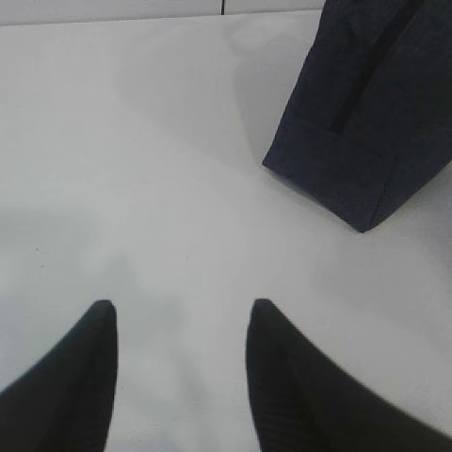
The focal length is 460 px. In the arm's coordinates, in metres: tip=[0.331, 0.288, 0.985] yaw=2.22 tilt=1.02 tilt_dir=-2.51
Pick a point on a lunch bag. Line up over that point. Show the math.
Lunch bag: pixel (371, 114)
Spot straight below the gripper: below the picture
Offset right in the picture ≈ 0.157 m
Offset up in the picture ≈ 0.238 m
Picture right, in the arm's axes = (cos(yaw), sin(yaw)) = (cos(2.22), sin(2.22)) = (-0.605, 0.797)
Picture up, in the arm's axes = (-sin(yaw), cos(yaw)) = (-0.797, -0.605)
Move = offset right × picture right + offset up × picture up = 0.157 × (-0.605, 0.797) + 0.238 × (-0.797, -0.605) = (-0.285, -0.019) m
Target = tip + move = (0.331, 0.288) + (-0.285, -0.019) = (0.046, 0.269) m
Distance to move = √((-0.285)² + (-0.019)²) = 0.286 m
Lined up to begin with (within 0.02 m)? 0.286 ≥ 0.02, so no
